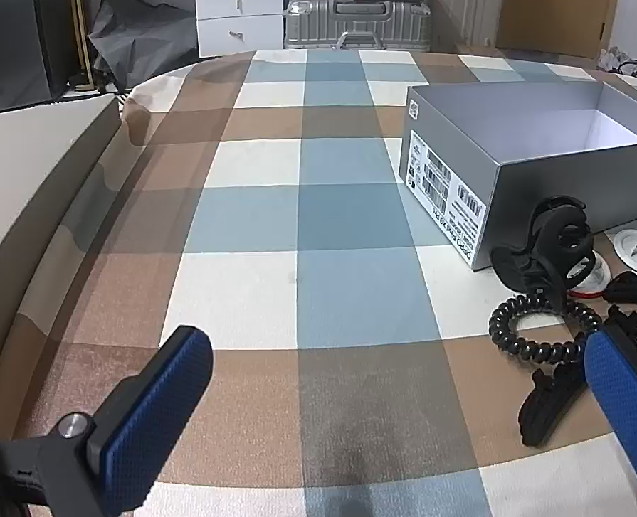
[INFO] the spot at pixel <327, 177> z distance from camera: 0.285 metres
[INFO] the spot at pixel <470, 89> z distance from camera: 0.246 metres
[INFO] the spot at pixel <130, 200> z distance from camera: 0.270 metres
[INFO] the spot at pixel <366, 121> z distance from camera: 0.346 metres
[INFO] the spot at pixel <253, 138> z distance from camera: 0.328 metres
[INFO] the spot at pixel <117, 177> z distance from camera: 0.282 metres
